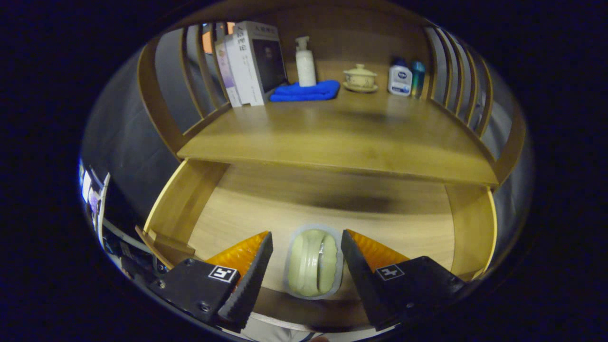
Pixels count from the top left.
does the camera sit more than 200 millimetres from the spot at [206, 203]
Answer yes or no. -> yes
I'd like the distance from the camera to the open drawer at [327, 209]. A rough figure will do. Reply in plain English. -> The range from the camera to the open drawer at [327, 209] is 229 millimetres.
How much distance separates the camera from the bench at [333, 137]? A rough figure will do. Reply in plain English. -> The range from the camera to the bench at [333, 137] is 173 millimetres.
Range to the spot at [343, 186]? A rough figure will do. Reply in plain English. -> Judging by eye, the spot at [343, 186] is 255 millimetres from the camera.
